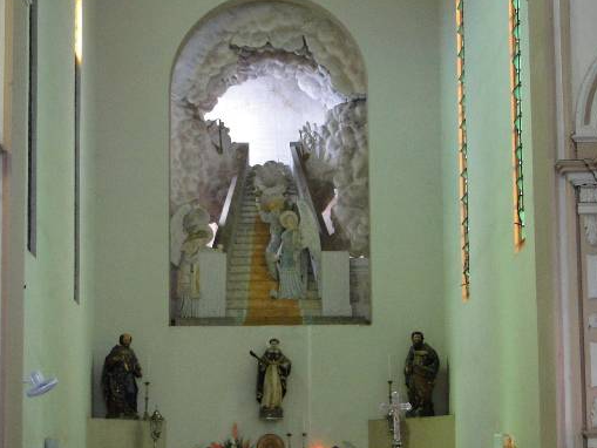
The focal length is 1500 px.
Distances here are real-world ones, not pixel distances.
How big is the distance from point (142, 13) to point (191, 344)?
5047 mm

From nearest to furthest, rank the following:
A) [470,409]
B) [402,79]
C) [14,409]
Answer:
[14,409]
[470,409]
[402,79]

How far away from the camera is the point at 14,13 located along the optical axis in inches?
528

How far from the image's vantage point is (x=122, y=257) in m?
21.9

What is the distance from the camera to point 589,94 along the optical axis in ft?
44.2

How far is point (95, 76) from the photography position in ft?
72.5

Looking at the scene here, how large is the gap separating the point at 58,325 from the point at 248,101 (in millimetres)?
6841

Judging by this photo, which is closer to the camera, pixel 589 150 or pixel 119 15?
pixel 589 150

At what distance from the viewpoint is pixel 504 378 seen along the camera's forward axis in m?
16.7

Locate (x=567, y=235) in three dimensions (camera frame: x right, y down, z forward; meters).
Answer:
(2.37, 0.10, 13.33)

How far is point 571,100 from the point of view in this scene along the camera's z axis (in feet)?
44.2

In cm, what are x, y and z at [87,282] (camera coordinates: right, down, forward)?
(-294, 81, 2081)

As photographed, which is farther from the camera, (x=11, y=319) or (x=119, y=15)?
(x=119, y=15)

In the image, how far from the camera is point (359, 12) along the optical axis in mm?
22702

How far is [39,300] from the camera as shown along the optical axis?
15536mm

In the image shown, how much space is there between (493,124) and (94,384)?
281 inches

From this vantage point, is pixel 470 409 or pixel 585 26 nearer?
pixel 585 26

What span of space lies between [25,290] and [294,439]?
328 inches

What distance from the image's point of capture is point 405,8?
22.7 m

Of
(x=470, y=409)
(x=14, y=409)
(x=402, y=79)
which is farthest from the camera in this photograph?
(x=402, y=79)

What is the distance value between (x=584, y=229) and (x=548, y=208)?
37 cm

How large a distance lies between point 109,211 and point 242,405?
3.45 metres

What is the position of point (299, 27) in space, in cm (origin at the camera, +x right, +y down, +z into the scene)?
(2, -300, 2297)
